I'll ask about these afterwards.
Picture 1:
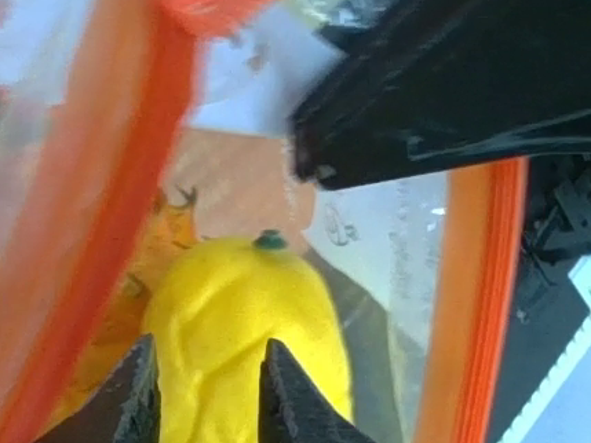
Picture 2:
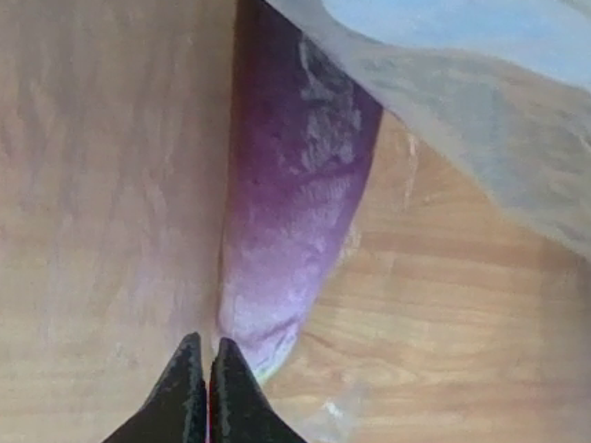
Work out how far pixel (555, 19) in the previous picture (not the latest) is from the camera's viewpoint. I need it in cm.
9.9

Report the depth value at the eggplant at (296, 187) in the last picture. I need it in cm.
26.3

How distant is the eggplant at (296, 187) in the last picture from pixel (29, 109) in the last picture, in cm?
8.2

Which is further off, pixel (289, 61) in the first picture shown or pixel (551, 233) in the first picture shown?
pixel (551, 233) in the first picture shown

